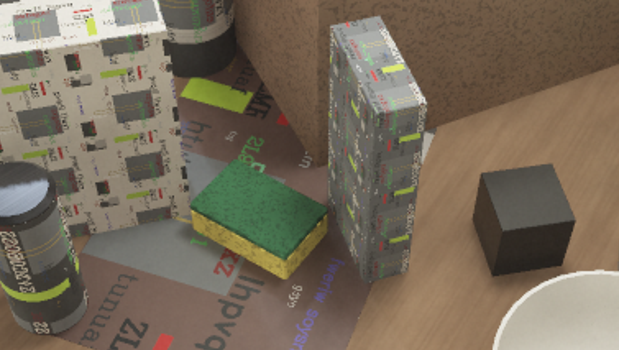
greater camera distance (the point at (178, 23), the can seen at (30, 245)) = point at (178, 23)
the cube seen at (522, 219) distance to camera (cm) = 79
depth at the point at (109, 109) (cm) = 76
range to the point at (366, 183) (cm) = 74
the point at (279, 331) depth (cm) = 79
nearest pick (the point at (20, 224), the point at (77, 235)) = point at (20, 224)
the point at (53, 0) camera depth (cm) = 74
